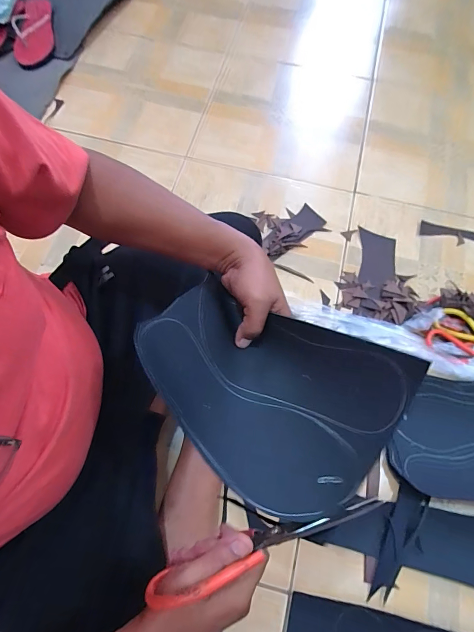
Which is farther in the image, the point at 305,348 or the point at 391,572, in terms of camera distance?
the point at 391,572

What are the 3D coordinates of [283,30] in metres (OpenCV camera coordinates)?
(0.132, -0.842, 1.146)

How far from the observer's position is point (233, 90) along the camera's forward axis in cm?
96.3

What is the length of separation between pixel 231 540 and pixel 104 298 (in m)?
0.36

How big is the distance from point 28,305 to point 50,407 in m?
0.10

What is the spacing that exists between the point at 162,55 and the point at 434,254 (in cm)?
87.9

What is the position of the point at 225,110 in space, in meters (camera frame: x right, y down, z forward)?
(-0.032, -0.498, 0.914)

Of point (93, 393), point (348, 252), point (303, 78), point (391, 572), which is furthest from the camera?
point (303, 78)

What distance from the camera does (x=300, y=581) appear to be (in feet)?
1.55

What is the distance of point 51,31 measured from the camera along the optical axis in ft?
3.12

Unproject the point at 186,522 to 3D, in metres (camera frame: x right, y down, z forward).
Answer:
(-0.070, 0.288, 0.446)

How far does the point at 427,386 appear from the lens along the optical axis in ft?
2.03

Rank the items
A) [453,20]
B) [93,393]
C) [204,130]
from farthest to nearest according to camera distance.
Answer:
[453,20] → [204,130] → [93,393]

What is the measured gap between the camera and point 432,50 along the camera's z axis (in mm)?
1095

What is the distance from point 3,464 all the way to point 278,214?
68.1 cm

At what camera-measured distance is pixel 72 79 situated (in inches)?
36.80

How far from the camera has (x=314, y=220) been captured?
78.2 centimetres

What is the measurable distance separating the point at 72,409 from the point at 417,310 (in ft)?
2.02

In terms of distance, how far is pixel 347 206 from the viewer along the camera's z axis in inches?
31.42

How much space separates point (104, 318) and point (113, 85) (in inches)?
29.37

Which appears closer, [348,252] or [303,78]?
[348,252]

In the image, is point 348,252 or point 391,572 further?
point 348,252

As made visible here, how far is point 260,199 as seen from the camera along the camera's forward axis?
2.591 ft
